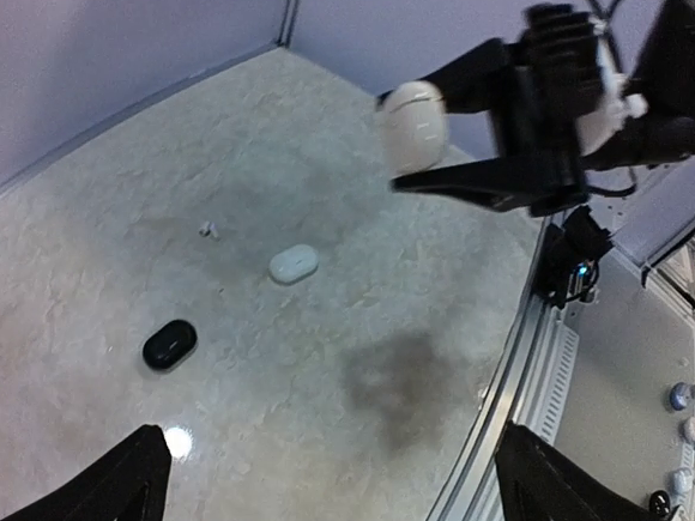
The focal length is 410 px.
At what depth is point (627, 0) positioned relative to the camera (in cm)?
50.5

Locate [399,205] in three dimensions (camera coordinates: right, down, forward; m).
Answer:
(0.084, -0.088, 0.650)

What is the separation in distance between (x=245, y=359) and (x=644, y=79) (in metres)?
0.44

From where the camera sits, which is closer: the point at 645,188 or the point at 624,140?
the point at 624,140

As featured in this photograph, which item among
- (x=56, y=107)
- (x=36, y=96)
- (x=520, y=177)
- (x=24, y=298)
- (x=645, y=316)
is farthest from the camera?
(x=645, y=316)

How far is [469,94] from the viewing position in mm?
198

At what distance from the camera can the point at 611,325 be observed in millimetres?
648

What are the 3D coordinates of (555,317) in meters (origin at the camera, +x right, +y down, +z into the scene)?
(0.343, 0.097, 0.612)

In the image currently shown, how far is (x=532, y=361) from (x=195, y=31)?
80.9 centimetres

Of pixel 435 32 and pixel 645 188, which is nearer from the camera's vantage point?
pixel 645 188

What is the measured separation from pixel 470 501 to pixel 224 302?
37.8 cm

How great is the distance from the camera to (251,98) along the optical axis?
2.324ft

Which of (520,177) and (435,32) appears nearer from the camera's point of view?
(520,177)

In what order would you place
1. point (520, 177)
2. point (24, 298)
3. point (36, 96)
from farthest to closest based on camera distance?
point (36, 96), point (24, 298), point (520, 177)

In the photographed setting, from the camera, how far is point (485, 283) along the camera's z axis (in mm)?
610

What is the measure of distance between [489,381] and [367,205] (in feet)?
1.04

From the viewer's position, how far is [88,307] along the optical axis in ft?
1.34

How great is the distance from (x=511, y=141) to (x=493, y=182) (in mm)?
47

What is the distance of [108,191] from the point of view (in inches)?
19.90

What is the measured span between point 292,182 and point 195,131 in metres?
0.19

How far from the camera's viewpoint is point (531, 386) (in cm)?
52.5

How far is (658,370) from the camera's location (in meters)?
0.62

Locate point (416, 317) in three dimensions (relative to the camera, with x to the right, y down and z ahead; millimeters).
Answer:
(92, 77, 537)
